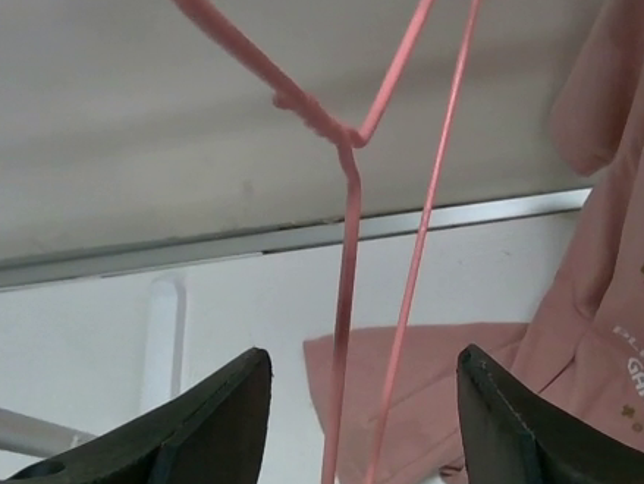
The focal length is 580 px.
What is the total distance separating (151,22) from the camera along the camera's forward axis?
0.424m

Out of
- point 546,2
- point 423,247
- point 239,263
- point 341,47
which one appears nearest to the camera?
point 546,2

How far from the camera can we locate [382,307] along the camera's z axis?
1.818 feet

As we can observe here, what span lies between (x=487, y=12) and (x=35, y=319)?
1.821ft

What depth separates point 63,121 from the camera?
512 mm

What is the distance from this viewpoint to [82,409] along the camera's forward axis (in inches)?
23.27

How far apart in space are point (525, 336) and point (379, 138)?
0.715 ft

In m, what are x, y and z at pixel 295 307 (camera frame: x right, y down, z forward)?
(-0.025, 0.065, 0.580)

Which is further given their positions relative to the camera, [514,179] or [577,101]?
[514,179]

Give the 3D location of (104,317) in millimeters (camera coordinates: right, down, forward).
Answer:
(-229, 81, 636)

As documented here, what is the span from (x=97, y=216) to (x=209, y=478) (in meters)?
0.589

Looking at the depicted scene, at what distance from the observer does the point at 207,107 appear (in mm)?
497

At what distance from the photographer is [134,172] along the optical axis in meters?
0.573

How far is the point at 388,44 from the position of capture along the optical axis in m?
0.437

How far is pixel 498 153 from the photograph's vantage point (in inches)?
21.25

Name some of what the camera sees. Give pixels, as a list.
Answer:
- hanger (348, 233)

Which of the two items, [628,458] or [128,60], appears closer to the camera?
[628,458]

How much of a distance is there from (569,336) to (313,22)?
323mm
